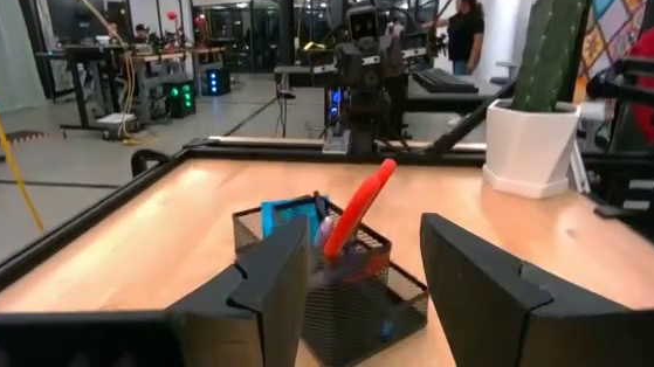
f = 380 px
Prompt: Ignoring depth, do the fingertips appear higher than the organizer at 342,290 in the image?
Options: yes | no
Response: yes

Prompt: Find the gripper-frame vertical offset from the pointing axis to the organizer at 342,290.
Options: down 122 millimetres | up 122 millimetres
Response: down 122 millimetres

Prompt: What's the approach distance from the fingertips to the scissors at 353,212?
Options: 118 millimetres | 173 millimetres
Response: 118 millimetres

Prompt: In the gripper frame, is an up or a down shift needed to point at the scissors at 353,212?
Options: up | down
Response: down

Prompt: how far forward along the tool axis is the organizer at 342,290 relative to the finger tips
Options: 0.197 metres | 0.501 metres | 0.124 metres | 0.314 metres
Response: 0.124 metres

